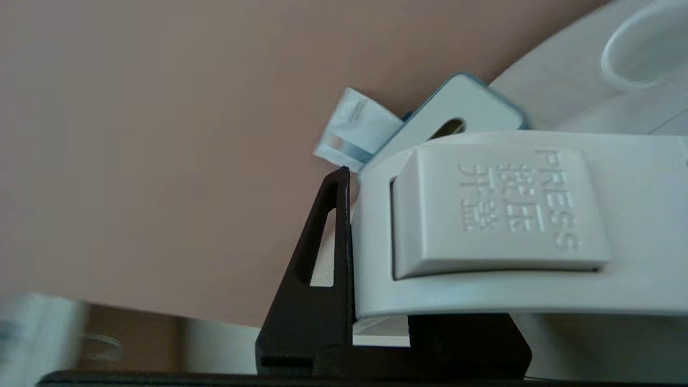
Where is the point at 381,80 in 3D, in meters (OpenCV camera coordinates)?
(0.041, -0.141, 0.420)

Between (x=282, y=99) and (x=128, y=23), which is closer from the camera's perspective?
(x=128, y=23)

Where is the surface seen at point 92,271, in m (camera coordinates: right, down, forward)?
(-0.359, 0.103, 0.487)

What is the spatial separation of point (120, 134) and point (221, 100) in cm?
10.9

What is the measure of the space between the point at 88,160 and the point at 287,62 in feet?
0.774

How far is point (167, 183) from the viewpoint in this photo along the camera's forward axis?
421 mm

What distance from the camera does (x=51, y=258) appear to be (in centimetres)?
44.7

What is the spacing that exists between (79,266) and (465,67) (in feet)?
1.907

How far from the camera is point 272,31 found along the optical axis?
13.30 inches

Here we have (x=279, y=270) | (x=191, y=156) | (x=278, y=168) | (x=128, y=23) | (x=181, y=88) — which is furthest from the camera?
(x=279, y=270)

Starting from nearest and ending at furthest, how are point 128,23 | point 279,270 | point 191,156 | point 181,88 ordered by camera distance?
1. point 128,23
2. point 181,88
3. point 191,156
4. point 279,270

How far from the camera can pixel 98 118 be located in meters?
0.340

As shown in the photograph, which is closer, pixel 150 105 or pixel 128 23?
pixel 128 23

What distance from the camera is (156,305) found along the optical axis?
591 mm

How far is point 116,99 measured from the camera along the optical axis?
1.093 ft

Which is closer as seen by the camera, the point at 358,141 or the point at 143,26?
the point at 143,26

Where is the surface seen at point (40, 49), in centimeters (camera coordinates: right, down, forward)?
(-25.4, -12.3, 28.6)

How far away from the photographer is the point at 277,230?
0.552 meters

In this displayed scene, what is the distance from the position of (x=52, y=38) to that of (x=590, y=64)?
0.513 m

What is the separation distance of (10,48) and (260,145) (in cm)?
22.9

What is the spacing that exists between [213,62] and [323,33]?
114 mm

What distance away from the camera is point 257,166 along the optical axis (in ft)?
1.473

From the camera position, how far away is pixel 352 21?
0.357 m
